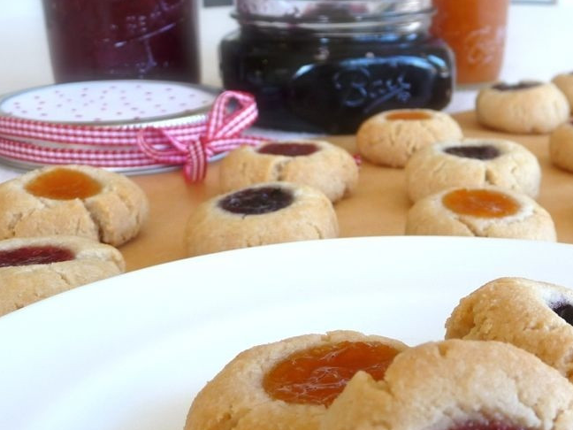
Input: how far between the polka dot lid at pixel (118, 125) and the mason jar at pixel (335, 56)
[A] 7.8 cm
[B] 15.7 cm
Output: [A]
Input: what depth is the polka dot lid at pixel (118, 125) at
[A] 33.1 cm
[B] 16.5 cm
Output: [A]
